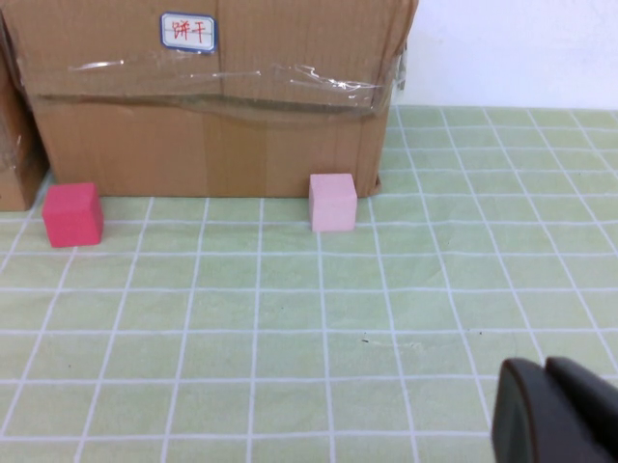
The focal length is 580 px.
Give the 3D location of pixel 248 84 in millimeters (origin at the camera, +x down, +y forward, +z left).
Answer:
(-122, 448, 45)

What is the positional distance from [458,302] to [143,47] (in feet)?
0.980

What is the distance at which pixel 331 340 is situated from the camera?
411 mm

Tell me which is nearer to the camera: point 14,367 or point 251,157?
point 14,367

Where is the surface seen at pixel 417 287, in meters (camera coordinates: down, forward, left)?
(0.034, 0.457, -0.086)

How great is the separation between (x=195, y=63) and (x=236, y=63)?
30 mm

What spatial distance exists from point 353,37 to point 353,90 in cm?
4.4

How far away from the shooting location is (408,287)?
0.456 m

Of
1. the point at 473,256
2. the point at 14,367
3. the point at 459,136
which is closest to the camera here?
the point at 14,367

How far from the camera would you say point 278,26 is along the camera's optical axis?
1.366 ft

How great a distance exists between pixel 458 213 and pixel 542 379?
1.445ft

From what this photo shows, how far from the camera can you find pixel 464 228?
51.6cm

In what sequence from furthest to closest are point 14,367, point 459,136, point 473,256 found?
point 459,136
point 473,256
point 14,367

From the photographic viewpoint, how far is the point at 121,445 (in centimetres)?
34.7

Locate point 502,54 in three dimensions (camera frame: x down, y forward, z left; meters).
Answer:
(-0.207, 0.643, -0.213)

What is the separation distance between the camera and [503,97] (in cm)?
68.0

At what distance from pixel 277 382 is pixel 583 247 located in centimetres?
29.6

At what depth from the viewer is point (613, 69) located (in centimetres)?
66.1

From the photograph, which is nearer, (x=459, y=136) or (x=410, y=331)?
(x=410, y=331)

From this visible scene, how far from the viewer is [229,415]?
0.364m

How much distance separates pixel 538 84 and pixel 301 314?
0.429m

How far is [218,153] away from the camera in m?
0.499

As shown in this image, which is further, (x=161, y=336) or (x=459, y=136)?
(x=459, y=136)
